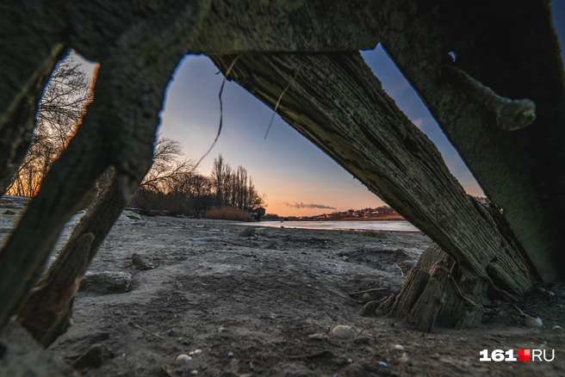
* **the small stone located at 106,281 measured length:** 142 mm.
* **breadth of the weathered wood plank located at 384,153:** 141 mm.
